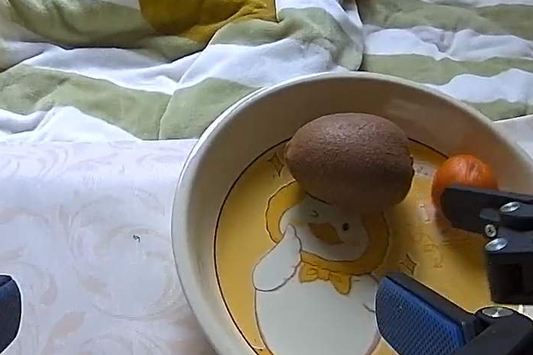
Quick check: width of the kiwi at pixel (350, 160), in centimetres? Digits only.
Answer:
6.1
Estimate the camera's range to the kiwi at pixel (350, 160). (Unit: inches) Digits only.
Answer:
9.7
